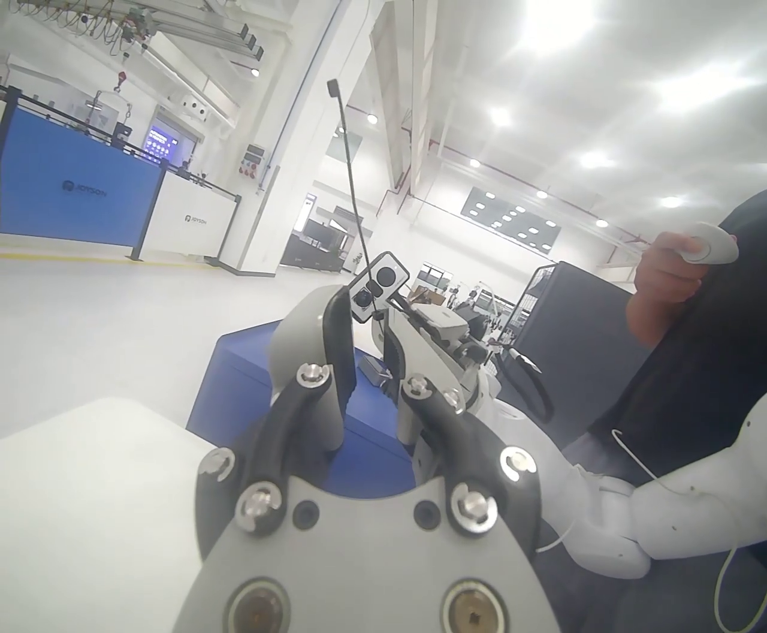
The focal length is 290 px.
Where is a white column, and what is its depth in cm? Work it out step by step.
Position in the image: (259, 234)
Edges: (261, 118), (329, 141)
Apparent size = sqrt((329 - 261)^2 + (141 - 118)^2) = 72 px
Real size ≈ 102.8 cm
Distance = focal length * real size / apparent size = 290 * 102.8 / 72 = 414.1 cm
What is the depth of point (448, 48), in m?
4.561
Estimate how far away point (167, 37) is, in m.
3.974
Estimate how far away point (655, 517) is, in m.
0.304
